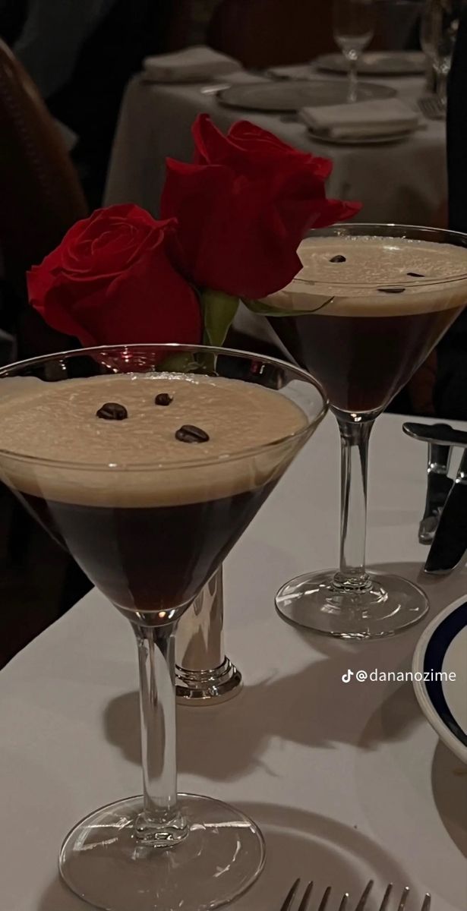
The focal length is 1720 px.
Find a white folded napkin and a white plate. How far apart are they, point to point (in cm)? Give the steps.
White folded napkin: pixel (361, 118), depth ≈ 238.3 cm
White plate: pixel (295, 94), depth ≈ 272.2 cm
Offset across the image ≈ 13.2 cm
Depth offset = 272.2 - 238.3 = 33.9 cm
Distance = √(offset across the image² + depth offset²) = √(13.2² + 33.9²) = 36.4 cm
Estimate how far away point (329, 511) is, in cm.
141.1
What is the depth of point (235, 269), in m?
1.158
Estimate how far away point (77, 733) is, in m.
1.193
